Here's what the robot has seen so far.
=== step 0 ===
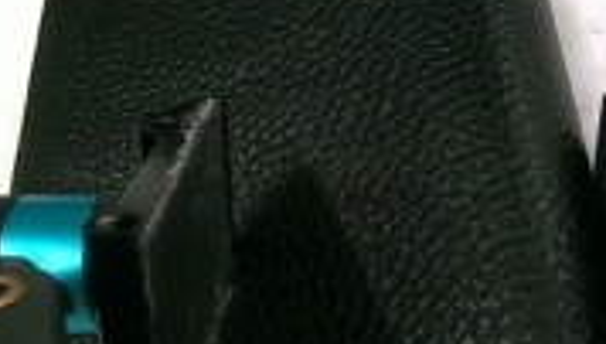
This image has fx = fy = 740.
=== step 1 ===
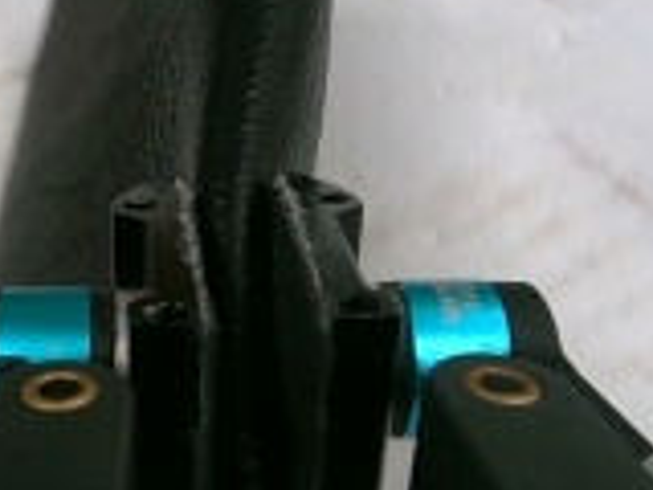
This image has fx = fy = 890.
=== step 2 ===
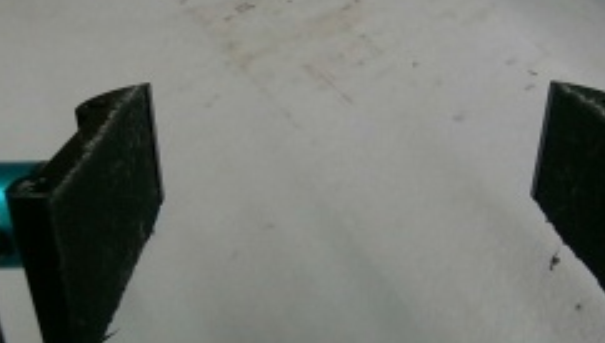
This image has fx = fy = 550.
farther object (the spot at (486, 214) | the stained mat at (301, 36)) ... stained mat at (301, 36)
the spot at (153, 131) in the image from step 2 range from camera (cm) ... 11.5
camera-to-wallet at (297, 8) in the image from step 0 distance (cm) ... 12.5
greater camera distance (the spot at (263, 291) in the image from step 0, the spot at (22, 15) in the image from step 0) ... spot at (22, 15) in the image from step 0
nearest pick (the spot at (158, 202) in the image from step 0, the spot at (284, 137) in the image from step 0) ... spot at (158, 202) in the image from step 0
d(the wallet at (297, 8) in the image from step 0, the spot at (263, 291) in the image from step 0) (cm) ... 5.2
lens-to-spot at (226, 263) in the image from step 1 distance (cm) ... 11.5
